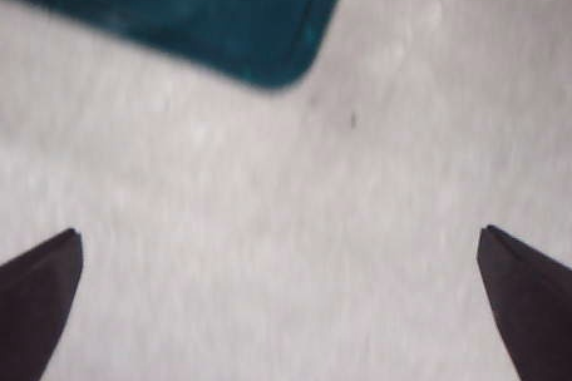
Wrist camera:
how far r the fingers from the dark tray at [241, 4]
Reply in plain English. Roughly 20.9 centimeters.
